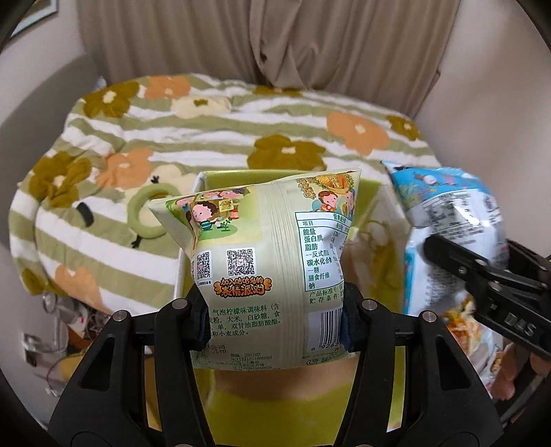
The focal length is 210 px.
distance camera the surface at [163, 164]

Approximately 63.1 centimetres

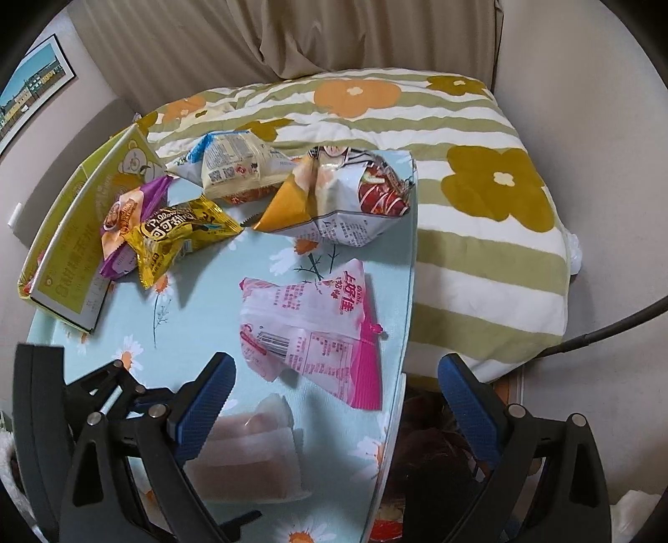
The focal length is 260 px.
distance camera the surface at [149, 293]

Approximately 22.1 centimetres

